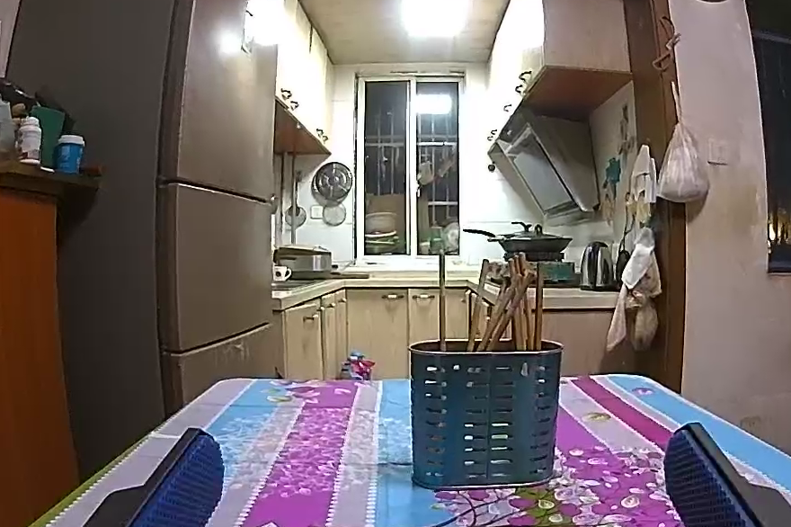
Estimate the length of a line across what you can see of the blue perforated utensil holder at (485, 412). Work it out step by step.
Real size ≈ 14.2 cm
Edges: (412, 415), (556, 415)
Size in the image = 556 - 412 = 144 px
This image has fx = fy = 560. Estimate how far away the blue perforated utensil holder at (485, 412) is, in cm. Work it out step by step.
Distance = focal length × real size / size in the image = 560 × 14.2 / 144 = 55.2 cm
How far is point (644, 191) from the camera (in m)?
1.799
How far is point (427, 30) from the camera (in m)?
3.237
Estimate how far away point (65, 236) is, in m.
1.032
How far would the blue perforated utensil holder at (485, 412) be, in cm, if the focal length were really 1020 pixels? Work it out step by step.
Distance = focal length × real size / size in the image = 1020 × 14.2 / 144 = 100.6 cm
